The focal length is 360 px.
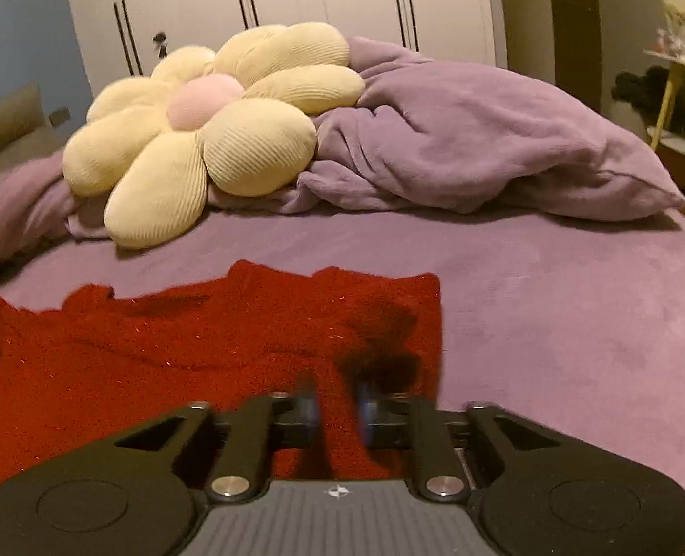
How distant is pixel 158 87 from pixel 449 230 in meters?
0.563

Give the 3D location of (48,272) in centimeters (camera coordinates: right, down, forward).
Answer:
(-50.0, -1.5, 47.2)

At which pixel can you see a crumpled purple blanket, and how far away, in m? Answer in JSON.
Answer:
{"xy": [470, 139], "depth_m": 0.319}

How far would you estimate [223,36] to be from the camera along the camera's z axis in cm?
157.4

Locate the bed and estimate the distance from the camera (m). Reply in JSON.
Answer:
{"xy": [577, 315], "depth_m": 0.214}

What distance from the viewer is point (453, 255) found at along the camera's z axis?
29.2 centimetres

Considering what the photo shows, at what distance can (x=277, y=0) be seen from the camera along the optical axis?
4.738 ft

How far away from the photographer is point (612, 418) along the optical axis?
150 mm

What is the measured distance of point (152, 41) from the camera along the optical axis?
1.570 metres

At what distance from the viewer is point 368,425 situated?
0.091m

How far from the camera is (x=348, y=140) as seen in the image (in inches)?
15.69

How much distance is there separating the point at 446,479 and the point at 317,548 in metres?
0.027

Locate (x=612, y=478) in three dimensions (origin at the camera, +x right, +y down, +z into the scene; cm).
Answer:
(5.1, 3.7, 4.6)

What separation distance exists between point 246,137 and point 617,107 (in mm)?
1996

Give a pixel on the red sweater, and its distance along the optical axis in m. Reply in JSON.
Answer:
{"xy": [176, 339], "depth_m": 0.220}

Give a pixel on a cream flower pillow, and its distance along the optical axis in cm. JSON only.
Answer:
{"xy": [206, 129], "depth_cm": 45.8}

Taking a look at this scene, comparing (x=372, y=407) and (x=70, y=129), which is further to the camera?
(x=70, y=129)

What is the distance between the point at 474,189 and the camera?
0.316 m

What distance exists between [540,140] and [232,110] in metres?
0.378

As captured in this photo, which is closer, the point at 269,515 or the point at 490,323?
the point at 269,515

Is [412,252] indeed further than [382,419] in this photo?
Yes

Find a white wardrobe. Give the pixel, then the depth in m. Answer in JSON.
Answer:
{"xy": [323, 7], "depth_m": 1.460}
